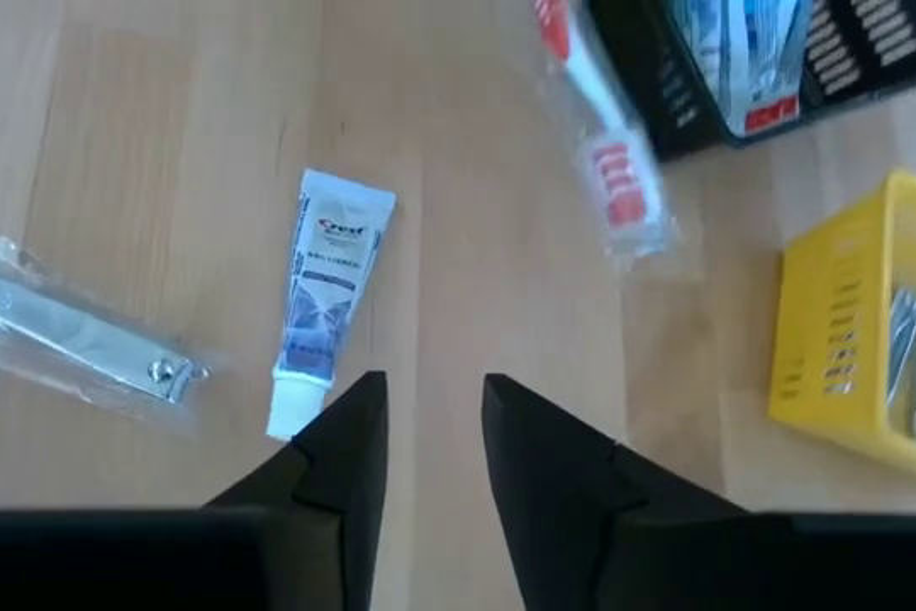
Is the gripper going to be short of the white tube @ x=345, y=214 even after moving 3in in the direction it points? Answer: yep
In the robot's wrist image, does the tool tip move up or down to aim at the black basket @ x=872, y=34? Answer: up
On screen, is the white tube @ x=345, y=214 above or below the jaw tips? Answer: above
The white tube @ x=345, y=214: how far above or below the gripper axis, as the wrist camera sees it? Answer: up: 0.5in
